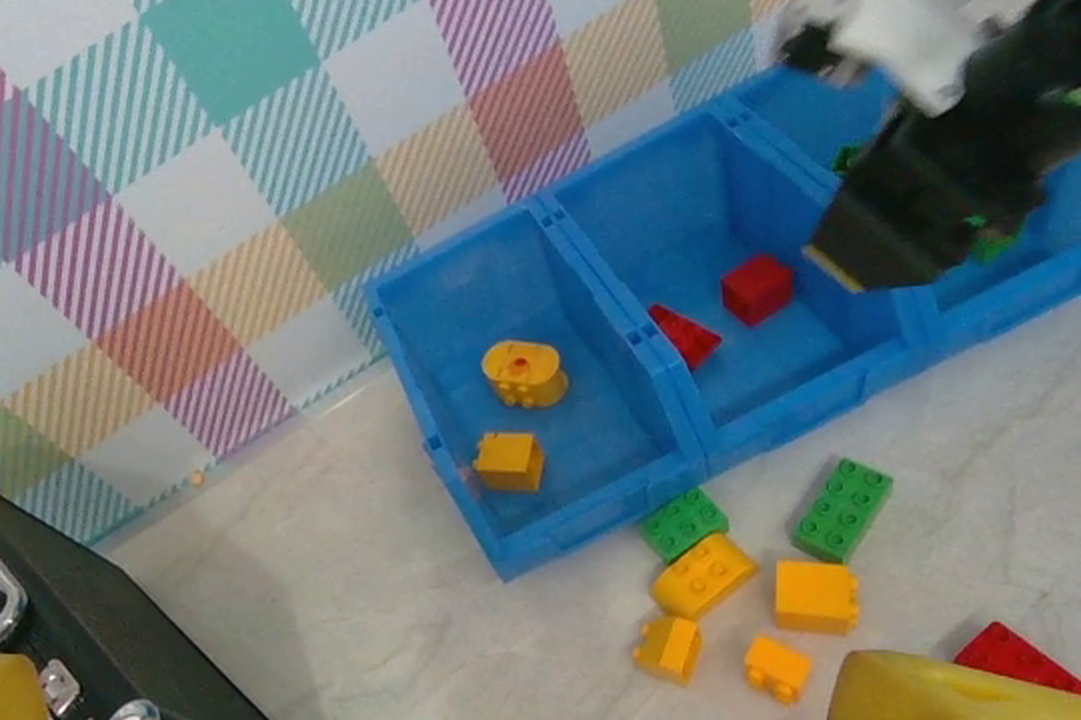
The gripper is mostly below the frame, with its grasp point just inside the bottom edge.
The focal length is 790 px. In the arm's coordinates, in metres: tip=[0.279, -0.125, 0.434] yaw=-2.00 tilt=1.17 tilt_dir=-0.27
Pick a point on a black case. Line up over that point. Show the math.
Black case: pixel (79, 697)
Where the gripper would land: below the picture
Offset right in the picture: about -0.245 m
Offset up in the picture: about 0.091 m
Picture right, in the arm's axes = (cos(yaw), sin(yaw)) = (cos(-2.00), sin(-2.00)) = (-0.416, -0.909)
Picture up, in the arm's axes = (-sin(yaw), cos(yaw)) = (0.909, -0.416)
Move = offset right * picture right + offset up * picture up = -0.245 * (-0.416, -0.909) + 0.091 * (0.909, -0.416) = (0.185, 0.185) m
New position = tip + move = (0.279, -0.125) + (0.185, 0.185) = (0.464, 0.060) m
Distance to move = sqrt(0.185^2 + 0.185^2) = 0.262 m
Already lined up (within 0.02 m)? 0.262 >= 0.02, so no
